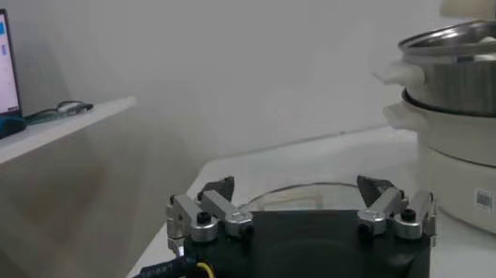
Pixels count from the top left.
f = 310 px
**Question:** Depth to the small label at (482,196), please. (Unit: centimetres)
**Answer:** approximately 33.0 centimetres

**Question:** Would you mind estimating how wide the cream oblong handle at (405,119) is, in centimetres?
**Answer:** approximately 3.0 centimetres

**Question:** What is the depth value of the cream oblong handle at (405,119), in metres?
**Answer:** approximately 0.395 metres

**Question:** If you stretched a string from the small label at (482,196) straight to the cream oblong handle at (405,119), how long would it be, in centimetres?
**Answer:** approximately 11.9 centimetres

